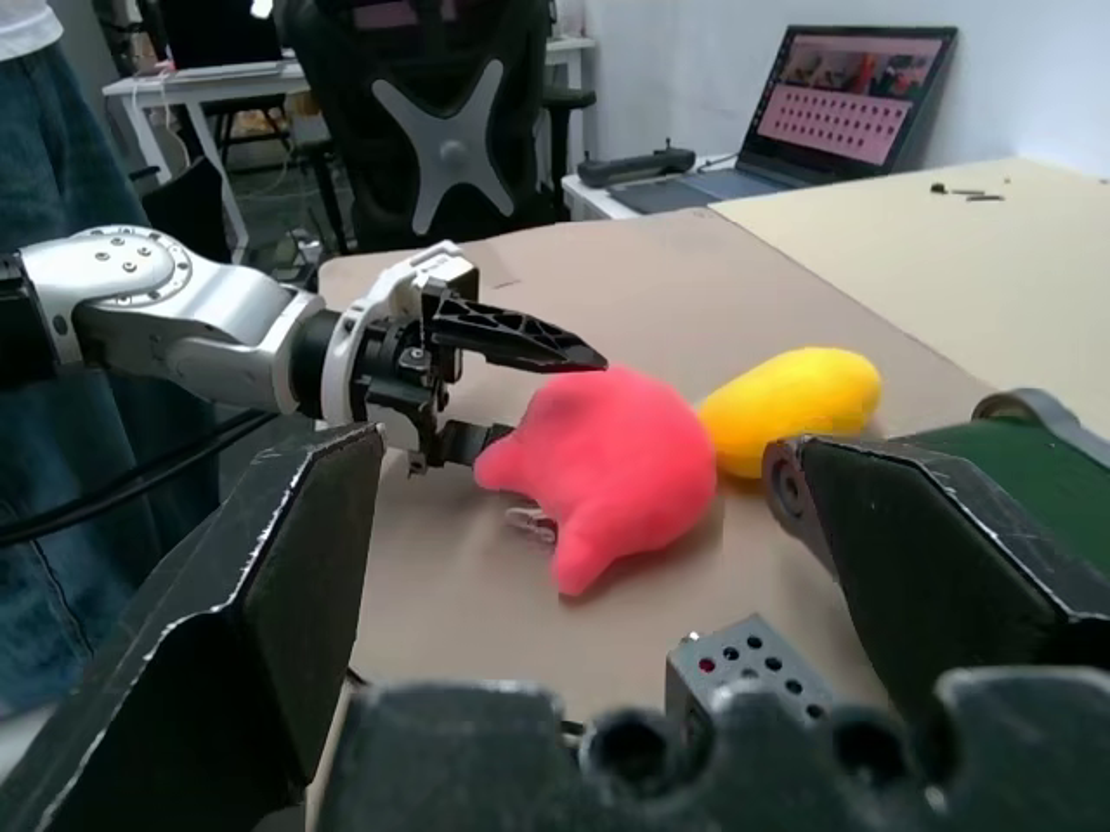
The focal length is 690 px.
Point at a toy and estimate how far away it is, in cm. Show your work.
Location: (611, 451)
Endpoints: (541, 388), (660, 546)
Apparent span = sqrt((660 - 541)^2 + (546 - 388)^2) = 198 px
Physical span: about 8.7 cm
Distance from the camera = focal length * physical span / apparent span = 690 * 8.7 / 198 = 30.3 cm
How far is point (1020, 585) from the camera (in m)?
0.06
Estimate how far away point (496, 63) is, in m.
1.22
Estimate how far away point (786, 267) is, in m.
0.58
